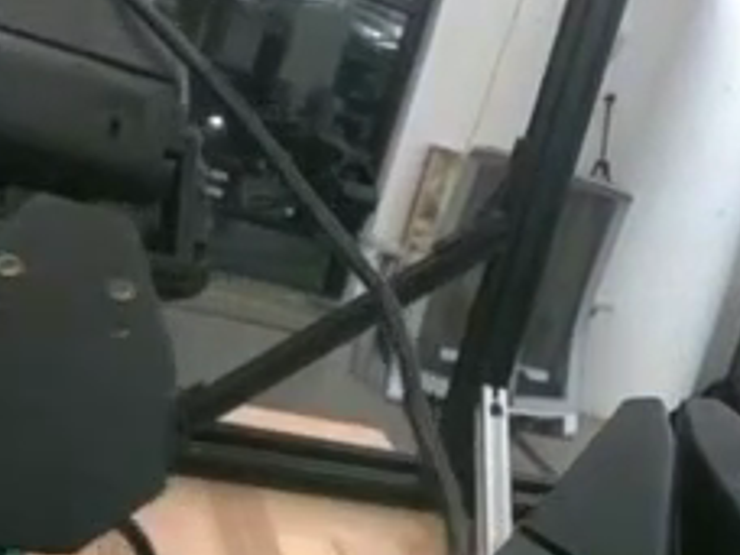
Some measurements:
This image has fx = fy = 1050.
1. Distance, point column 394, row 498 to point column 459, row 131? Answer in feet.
12.3
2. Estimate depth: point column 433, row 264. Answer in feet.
2.5
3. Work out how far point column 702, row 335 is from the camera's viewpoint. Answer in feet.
12.8
